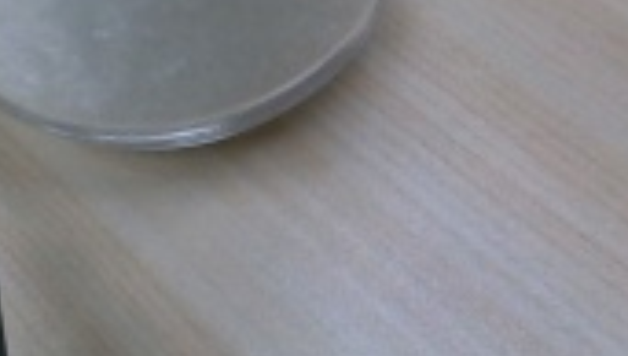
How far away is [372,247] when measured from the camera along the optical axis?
12.8 cm

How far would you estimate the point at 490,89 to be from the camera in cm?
14.5

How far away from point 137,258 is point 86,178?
19 mm

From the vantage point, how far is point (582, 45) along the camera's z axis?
149mm

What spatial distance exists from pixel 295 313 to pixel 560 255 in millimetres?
43

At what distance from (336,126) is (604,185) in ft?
0.153

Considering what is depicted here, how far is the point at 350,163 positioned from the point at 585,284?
1.70 inches

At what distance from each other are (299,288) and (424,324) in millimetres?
20

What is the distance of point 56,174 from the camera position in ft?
0.452

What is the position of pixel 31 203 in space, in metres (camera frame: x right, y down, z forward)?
(-0.048, 0.004, 0.135)

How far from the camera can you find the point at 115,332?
0.400ft

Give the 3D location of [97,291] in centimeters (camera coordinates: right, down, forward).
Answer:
(-3.4, 1.8, 12.6)

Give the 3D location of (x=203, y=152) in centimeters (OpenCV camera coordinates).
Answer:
(-1.9, -0.4, 13.9)

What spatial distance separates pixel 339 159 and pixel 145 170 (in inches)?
1.31

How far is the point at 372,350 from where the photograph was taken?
0.119 m

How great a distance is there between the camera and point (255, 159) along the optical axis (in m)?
0.138

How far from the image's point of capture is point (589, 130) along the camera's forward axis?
0.457 ft

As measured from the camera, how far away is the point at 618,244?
12.8 cm
